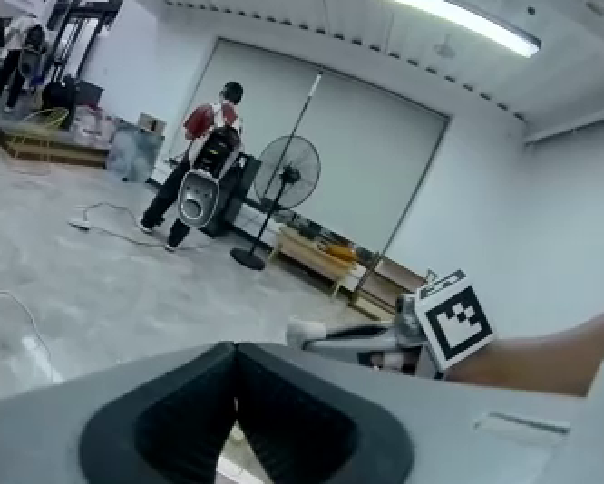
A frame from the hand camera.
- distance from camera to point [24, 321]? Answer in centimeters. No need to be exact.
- Maybe 84 cm.
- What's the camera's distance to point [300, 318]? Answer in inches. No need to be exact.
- Estimated at 97 in.
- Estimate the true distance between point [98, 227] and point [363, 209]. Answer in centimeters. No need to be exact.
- Roughly 324 cm.
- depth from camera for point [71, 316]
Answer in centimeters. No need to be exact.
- Around 106 cm.
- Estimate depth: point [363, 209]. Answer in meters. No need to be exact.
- Roughly 3.86 m from the viewpoint.
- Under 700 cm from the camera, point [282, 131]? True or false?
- True
